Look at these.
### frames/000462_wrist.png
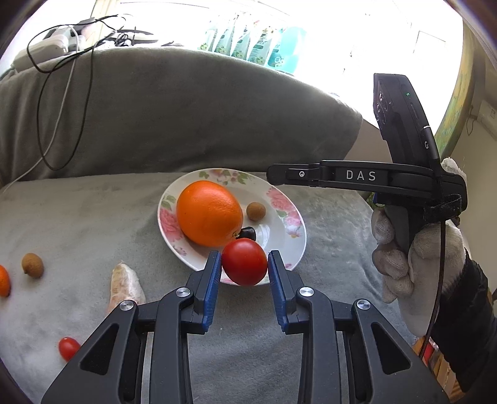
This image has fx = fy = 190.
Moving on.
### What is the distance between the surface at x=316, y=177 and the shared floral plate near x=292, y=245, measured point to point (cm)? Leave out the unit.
11.2

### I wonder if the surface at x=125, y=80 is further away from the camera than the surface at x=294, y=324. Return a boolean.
True

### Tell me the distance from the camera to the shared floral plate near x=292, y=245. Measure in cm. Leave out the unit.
22.1

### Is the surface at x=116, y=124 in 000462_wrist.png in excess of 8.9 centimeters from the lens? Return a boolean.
True

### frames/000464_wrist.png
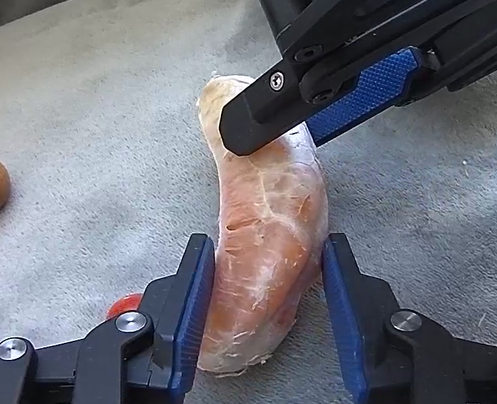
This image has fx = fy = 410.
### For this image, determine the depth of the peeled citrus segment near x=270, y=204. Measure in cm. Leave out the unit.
12.0

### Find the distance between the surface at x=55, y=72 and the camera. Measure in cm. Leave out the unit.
20.6

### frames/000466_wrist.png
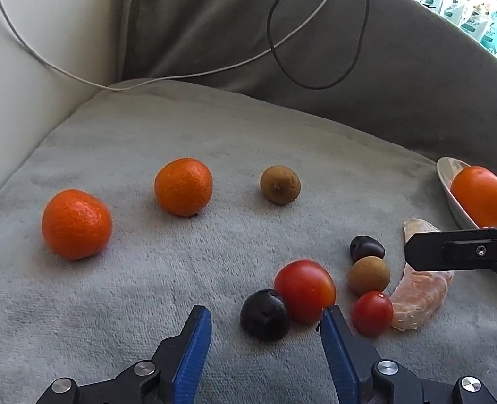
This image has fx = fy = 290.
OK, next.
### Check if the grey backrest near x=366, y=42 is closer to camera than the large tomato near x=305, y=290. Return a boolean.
False

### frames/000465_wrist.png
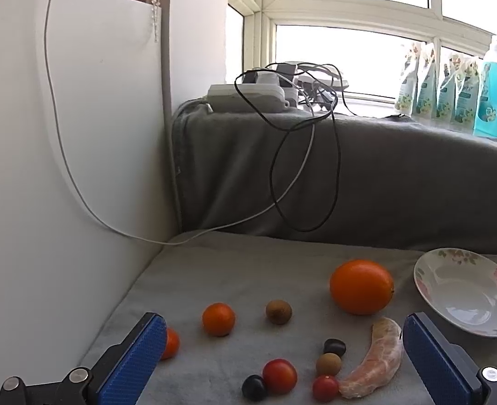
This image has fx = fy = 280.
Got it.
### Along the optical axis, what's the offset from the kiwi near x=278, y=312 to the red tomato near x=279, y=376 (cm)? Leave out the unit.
-7.8

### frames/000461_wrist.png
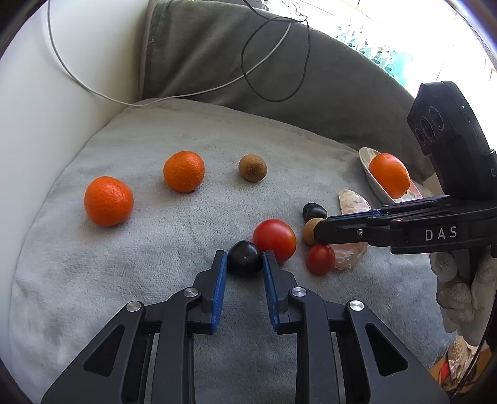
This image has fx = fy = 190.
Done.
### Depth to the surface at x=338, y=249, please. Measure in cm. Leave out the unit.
15.0

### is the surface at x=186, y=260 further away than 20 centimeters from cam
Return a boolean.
False

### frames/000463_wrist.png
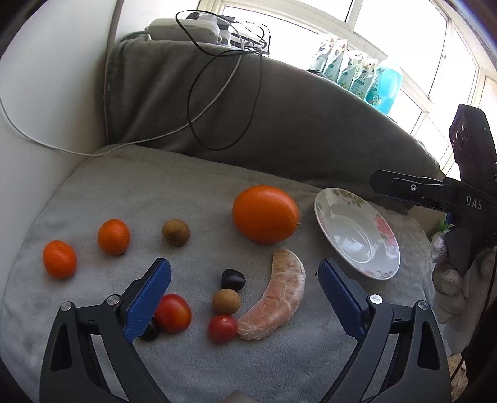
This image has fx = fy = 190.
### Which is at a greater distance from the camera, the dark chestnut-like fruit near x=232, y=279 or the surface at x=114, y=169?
surface at x=114, y=169

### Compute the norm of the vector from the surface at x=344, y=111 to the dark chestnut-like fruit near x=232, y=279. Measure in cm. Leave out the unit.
31.6

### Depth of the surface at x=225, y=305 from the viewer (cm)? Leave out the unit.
14.4

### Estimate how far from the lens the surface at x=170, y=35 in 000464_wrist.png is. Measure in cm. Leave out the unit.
22.0

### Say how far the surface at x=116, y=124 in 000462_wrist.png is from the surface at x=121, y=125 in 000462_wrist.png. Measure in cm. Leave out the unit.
0.9

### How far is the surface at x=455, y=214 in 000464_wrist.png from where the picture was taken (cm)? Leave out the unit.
14.8

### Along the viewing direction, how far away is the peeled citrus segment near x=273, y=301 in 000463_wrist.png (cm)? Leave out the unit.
16.1

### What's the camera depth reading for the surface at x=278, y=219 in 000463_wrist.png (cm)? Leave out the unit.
19.5

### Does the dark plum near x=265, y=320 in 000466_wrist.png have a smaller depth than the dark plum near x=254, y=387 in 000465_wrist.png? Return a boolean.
True

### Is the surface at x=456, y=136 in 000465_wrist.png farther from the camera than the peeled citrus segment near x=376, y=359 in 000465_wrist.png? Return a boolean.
True

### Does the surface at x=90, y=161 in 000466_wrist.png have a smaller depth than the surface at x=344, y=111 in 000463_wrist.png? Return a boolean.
True

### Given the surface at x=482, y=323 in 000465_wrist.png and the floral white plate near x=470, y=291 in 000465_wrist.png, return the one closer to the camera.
surface at x=482, y=323 in 000465_wrist.png

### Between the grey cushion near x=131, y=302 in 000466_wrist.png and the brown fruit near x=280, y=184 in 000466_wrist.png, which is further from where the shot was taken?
brown fruit

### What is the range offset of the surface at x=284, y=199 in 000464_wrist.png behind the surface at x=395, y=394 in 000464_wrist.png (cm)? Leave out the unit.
5.2

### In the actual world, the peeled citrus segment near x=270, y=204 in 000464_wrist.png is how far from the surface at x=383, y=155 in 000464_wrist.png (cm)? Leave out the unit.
7.3

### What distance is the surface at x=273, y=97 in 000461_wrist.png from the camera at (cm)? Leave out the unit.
30.0

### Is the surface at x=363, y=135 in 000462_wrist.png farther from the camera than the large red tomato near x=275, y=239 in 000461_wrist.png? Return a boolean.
True

